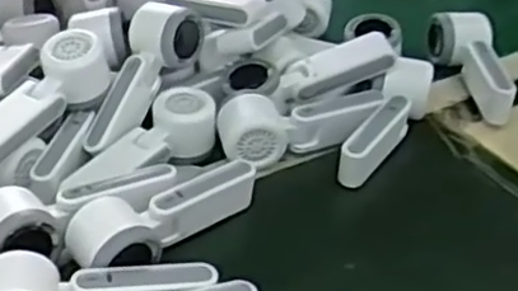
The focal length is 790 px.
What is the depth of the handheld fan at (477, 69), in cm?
81.9
